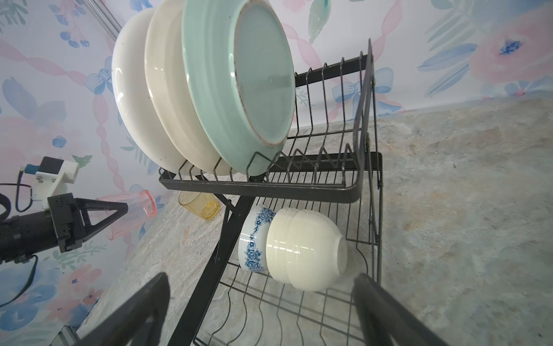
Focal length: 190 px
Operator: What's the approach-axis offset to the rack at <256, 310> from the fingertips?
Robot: Estimated 14.6 centimetres.
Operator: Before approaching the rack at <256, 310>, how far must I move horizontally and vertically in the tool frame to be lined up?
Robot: It's 0.6 centimetres left and 27.7 centimetres down.
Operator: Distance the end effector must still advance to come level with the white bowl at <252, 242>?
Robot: 17.1 centimetres ahead.
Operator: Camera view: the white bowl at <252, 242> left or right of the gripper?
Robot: That's left.
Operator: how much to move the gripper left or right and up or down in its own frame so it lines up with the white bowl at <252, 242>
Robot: Shift 1.2 centimetres left and 14.6 centimetres down.
